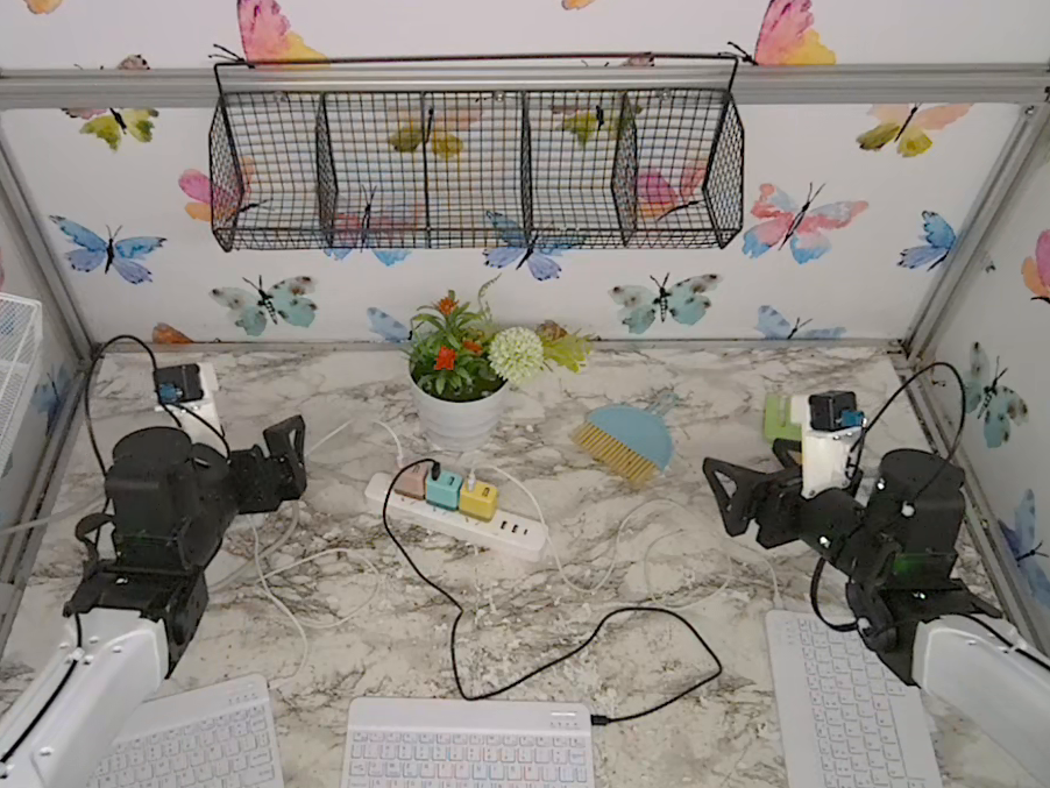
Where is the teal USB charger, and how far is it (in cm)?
(444, 491), 100.2 cm
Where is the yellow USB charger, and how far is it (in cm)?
(480, 501), 99.3 cm
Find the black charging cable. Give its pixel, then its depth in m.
(715, 657), 0.941 m
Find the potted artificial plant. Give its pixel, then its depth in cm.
(461, 369), 100.6 cm
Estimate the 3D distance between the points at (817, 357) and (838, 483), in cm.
50.0
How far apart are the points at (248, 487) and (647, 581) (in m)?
0.483
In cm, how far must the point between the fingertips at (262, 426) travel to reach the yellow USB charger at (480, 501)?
27.1
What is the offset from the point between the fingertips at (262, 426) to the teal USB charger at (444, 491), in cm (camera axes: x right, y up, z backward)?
17.3, -7.4, -15.2
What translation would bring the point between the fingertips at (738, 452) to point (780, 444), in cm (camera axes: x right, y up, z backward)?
4.4, 0.8, -0.8
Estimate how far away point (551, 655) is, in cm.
93.9
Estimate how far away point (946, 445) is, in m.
1.189
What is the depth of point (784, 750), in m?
0.877
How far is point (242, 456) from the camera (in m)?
0.744
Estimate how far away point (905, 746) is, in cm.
87.2
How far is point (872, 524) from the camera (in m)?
0.701
